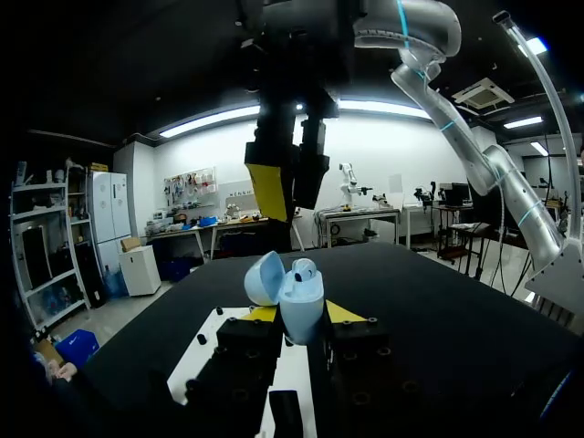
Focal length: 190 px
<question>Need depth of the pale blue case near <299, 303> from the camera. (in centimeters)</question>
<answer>I'd estimate 9.2 cm.</answer>
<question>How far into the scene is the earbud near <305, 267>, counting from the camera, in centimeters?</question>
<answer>That's 11.7 cm.</answer>
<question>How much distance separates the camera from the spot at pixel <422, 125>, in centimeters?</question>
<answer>Around 291.0 cm.</answer>
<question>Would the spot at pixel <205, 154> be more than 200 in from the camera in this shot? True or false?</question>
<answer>False</answer>
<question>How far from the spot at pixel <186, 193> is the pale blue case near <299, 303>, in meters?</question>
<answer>Best guess: 3.583 m.</answer>
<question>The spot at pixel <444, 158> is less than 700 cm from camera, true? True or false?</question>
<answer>True</answer>
